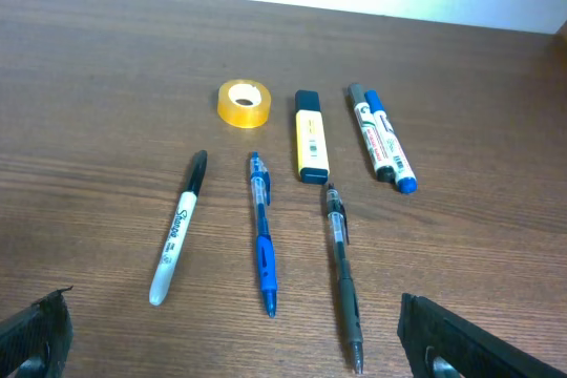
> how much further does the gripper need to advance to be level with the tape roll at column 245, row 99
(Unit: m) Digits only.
0.281
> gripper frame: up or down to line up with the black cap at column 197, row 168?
down
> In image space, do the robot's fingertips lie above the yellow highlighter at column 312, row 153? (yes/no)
no
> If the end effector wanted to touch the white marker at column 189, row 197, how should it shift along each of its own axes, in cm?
left: 3.8, down: 4.3, forward: 16.0
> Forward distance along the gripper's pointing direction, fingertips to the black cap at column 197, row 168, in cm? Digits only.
19.1
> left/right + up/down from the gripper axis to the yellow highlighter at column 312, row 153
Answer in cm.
right: 6.3, down: 2.6
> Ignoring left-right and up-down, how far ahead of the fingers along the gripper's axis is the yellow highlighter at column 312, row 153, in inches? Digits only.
8.4
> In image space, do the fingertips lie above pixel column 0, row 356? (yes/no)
yes
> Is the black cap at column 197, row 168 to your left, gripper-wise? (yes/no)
yes
